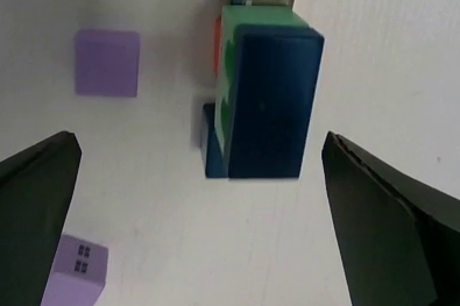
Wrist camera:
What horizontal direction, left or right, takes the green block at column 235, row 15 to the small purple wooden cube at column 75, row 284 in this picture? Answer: left
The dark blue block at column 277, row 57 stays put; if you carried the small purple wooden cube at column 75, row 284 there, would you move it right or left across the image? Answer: right
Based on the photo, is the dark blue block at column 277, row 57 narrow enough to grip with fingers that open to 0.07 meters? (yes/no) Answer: yes
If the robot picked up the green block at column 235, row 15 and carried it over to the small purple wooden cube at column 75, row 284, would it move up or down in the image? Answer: down
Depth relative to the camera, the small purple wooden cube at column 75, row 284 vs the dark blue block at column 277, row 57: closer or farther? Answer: farther
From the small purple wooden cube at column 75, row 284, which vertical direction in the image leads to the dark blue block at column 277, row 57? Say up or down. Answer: up
